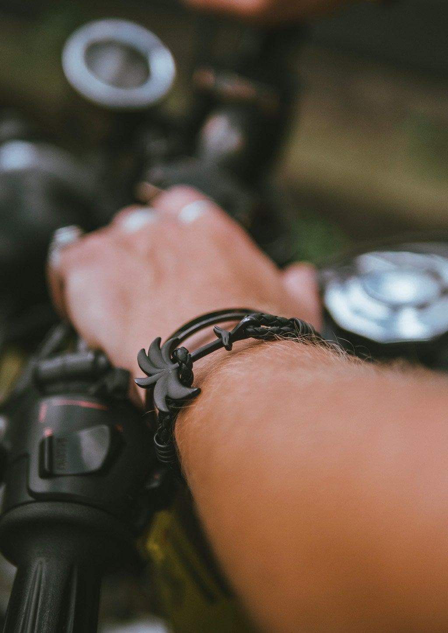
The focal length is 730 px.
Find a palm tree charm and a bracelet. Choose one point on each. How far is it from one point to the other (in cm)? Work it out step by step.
Palm tree charm: at (165, 374), depth ≈ 22.6 cm
Bracelet: at (181, 361), depth ≈ 22.6 cm
Gap across the image ≈ 0.6 cm
Depth gap = 22.6 − 22.6 = 0.0 cm
Total distance = √(gap across the image² + depth gap²) = √(0.6² + 0.0²) = 0.6 cm
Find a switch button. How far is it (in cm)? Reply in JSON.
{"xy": [77, 451], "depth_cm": 22.8}
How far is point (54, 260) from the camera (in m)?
0.320
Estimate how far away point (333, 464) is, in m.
0.192
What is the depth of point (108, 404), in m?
0.244
